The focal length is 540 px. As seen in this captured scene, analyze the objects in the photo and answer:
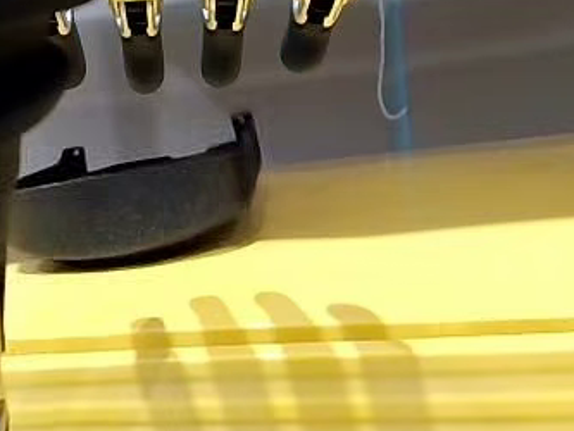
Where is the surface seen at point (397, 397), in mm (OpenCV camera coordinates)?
(25, 42, 138)

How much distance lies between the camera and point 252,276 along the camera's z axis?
18.2cm

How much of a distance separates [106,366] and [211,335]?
28 mm

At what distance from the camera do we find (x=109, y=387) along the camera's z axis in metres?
0.139

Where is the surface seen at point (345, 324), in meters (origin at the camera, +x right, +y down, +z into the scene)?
(0.014, 0.027, 0.141)

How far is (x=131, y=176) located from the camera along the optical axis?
0.642 feet

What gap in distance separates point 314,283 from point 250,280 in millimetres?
21

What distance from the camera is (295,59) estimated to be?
0.659 feet

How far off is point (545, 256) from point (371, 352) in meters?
0.074

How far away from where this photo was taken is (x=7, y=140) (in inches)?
2.34

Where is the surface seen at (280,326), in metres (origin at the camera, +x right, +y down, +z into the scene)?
(-0.002, 0.028, 0.142)

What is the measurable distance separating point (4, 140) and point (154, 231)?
143 millimetres

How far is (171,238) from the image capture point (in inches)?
7.94

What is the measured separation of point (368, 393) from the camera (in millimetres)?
138

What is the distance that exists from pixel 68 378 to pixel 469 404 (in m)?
0.098

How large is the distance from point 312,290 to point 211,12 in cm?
10.3

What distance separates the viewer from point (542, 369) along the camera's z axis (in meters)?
0.134

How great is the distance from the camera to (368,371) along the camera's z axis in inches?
5.40
